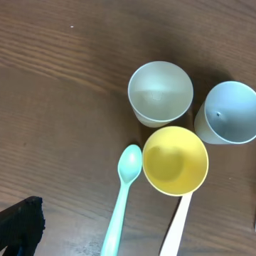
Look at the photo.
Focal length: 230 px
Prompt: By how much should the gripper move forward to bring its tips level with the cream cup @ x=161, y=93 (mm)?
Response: 256mm

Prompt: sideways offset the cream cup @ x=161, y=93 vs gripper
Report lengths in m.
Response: right 0.017m

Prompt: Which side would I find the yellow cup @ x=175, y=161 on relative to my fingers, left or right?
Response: right

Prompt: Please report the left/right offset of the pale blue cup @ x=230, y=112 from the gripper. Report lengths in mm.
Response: right 120mm

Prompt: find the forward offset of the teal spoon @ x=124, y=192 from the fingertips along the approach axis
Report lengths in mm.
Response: 179mm

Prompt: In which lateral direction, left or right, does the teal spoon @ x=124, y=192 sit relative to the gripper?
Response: left

